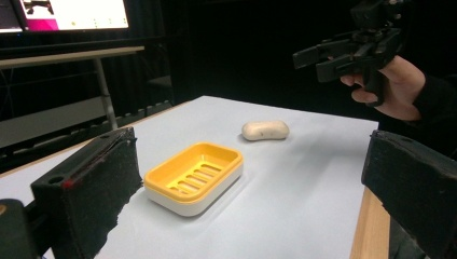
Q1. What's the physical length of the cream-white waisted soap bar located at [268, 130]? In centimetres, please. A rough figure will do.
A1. 9 cm

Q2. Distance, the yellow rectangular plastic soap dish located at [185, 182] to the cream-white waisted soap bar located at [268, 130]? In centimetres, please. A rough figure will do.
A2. 20 cm

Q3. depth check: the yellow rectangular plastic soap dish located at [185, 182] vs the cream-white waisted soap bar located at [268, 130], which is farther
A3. The cream-white waisted soap bar

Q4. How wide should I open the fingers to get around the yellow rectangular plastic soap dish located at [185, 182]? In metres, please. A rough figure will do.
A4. 0.14 m

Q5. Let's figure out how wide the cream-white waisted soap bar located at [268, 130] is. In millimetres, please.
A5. 34 mm

